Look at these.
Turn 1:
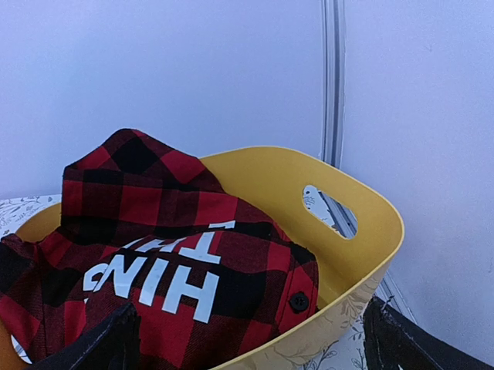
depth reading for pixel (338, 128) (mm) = 456
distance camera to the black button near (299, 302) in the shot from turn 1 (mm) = 159
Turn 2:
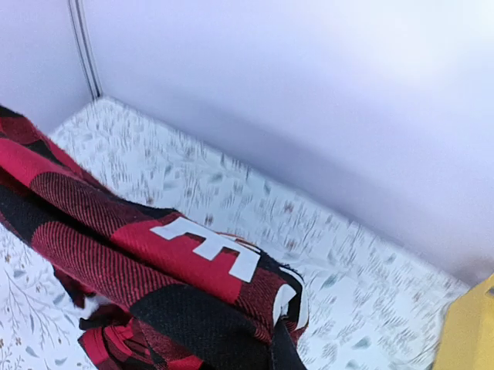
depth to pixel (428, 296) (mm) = 380
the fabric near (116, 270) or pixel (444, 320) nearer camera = fabric near (116, 270)
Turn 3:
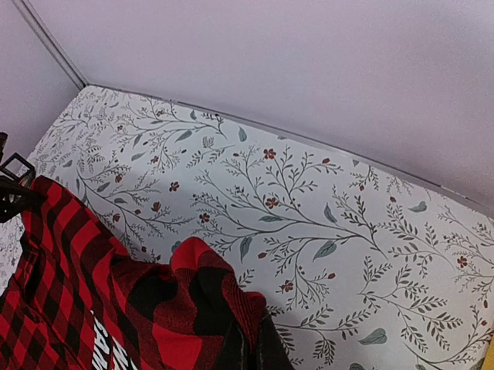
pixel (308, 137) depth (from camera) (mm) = 371
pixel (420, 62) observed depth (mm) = 185
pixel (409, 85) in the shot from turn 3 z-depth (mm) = 213
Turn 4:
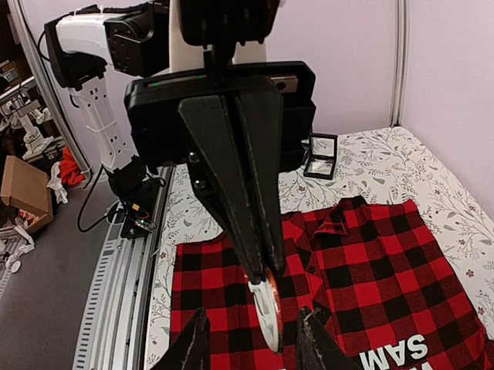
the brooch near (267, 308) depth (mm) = 94
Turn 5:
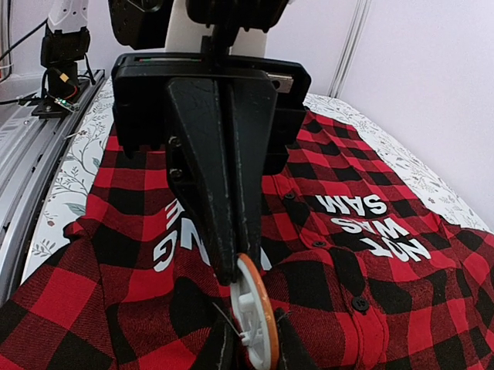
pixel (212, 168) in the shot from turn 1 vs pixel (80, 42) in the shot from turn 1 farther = pixel (80, 42) in the shot from turn 1
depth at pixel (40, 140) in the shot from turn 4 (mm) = 1049
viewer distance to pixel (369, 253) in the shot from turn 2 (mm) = 435
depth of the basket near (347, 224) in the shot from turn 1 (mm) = 347
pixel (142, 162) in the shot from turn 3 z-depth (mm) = 415
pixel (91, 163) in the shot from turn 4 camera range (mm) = 756
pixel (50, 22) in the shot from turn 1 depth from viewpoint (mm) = 332
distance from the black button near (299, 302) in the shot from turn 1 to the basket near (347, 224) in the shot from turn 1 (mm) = 217
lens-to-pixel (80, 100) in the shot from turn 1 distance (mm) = 413
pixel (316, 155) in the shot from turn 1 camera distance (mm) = 501
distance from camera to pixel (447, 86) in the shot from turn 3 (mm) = 185
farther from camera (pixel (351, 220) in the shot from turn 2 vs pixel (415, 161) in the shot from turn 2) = pixel (351, 220) in the shot from turn 2
